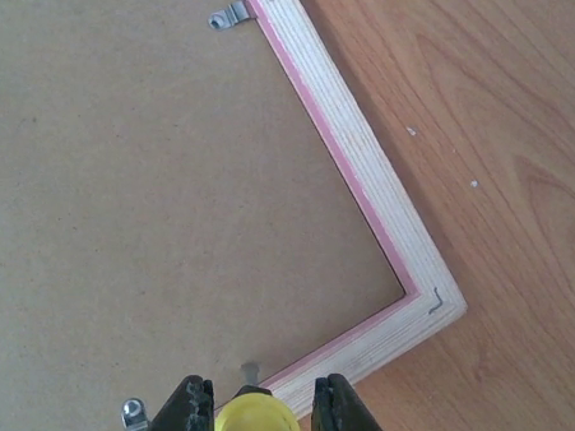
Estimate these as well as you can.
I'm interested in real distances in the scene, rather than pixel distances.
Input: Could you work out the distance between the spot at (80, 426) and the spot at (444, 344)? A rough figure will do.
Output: 0.14 m.
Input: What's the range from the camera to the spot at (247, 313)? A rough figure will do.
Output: 0.19 m.
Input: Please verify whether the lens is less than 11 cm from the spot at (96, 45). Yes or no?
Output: No.
